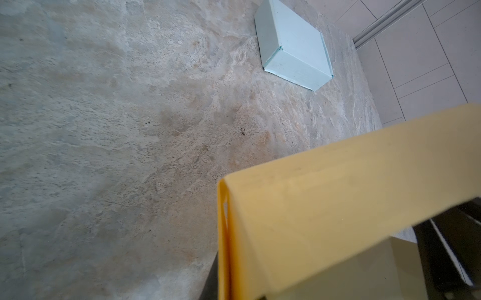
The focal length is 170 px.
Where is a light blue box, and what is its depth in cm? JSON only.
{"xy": [294, 56], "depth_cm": 27.1}
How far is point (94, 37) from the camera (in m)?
0.159
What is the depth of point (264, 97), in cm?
27.1
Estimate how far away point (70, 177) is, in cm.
12.6
